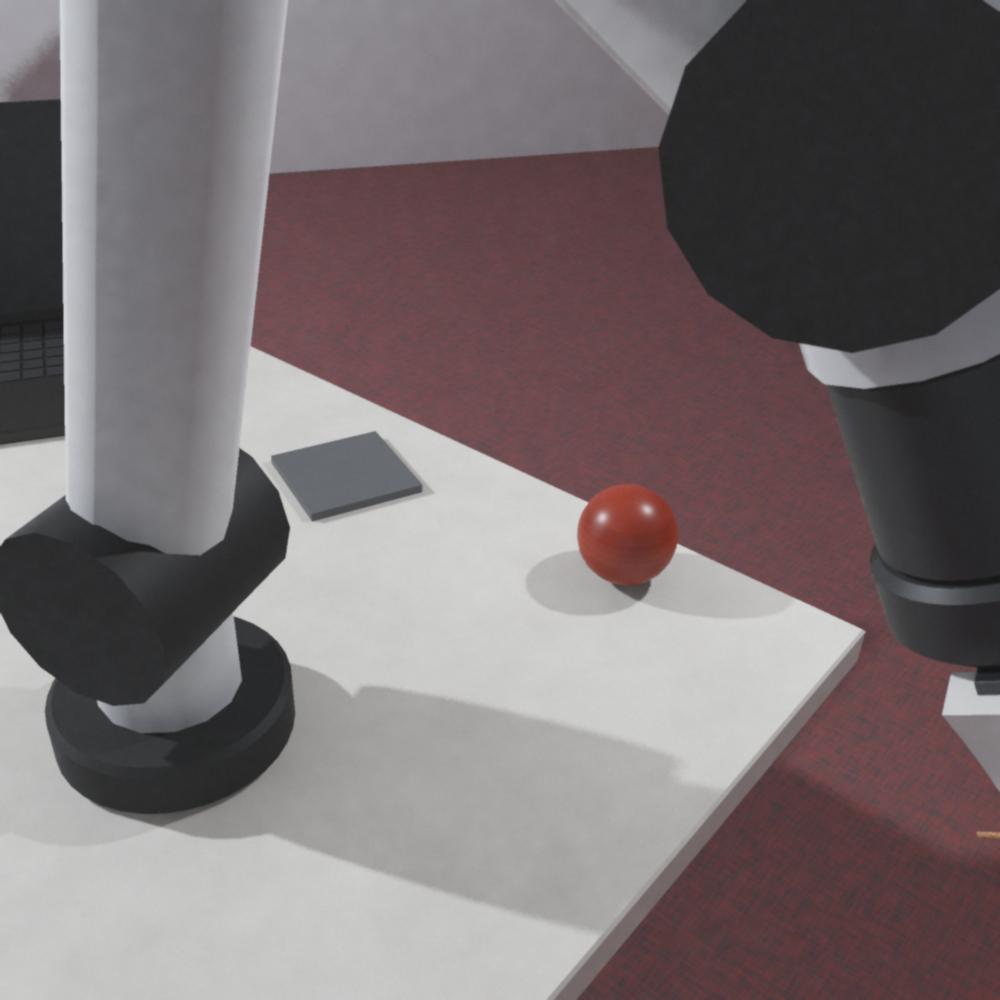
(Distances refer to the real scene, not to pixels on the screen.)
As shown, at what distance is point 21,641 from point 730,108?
0.438 metres

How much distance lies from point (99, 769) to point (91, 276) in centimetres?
27.0

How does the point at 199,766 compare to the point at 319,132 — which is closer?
the point at 199,766

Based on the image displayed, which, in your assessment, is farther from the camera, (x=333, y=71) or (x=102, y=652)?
(x=333, y=71)

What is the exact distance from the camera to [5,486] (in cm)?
84.4

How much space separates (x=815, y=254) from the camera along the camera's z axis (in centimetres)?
30.9

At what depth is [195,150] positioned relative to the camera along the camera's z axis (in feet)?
1.326

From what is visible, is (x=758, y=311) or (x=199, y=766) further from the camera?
(x=199, y=766)

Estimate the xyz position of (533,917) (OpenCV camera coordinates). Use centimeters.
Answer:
(1.7, 20.6, 54.7)

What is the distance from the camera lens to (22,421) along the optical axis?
0.901 meters

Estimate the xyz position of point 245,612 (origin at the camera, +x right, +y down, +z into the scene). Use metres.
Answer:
(-0.168, 0.074, 0.731)

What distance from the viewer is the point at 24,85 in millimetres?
3651

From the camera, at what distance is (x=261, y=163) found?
0.432m

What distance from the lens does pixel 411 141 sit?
416.6 cm

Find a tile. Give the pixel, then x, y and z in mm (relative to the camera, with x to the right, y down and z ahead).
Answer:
(345, 475), at (-120, -19, 859)

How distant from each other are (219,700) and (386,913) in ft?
0.483

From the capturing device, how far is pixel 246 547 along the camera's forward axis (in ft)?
1.870

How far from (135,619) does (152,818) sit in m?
0.137
